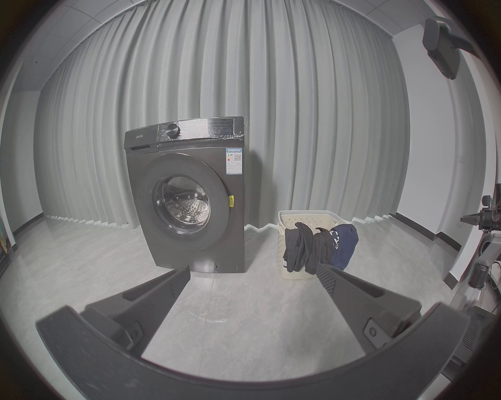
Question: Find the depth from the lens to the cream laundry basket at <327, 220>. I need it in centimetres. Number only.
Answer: 81.4

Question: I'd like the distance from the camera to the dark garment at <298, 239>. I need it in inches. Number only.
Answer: 22.0

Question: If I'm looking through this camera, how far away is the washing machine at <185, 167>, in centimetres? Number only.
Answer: 50.7

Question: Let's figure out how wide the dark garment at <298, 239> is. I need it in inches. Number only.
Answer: 4.4

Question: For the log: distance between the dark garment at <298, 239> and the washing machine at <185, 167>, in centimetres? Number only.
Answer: 56.4

